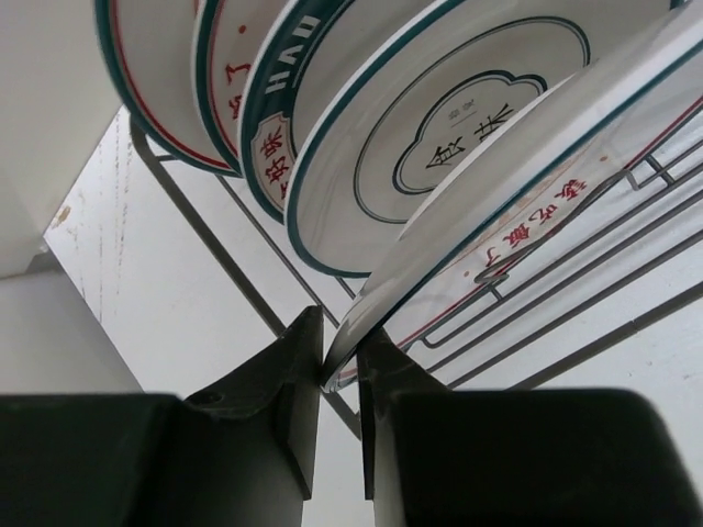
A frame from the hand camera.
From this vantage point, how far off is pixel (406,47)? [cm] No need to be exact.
around 14cm
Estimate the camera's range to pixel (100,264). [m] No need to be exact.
around 0.48m
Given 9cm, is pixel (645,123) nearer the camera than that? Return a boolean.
false
